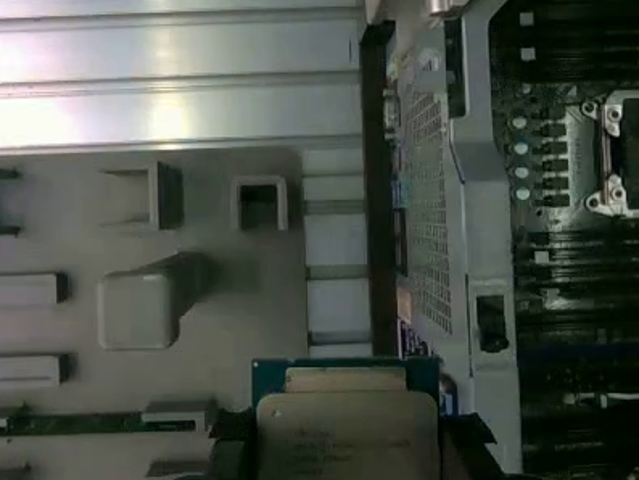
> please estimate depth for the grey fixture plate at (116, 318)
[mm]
Approx. 242 mm.
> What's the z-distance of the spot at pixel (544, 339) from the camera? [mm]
Approx. 377 mm.
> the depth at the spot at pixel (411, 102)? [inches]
Approx. 11.9 in.
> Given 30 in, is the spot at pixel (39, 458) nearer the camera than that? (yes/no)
Yes.
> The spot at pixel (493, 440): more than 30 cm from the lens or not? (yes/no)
No.
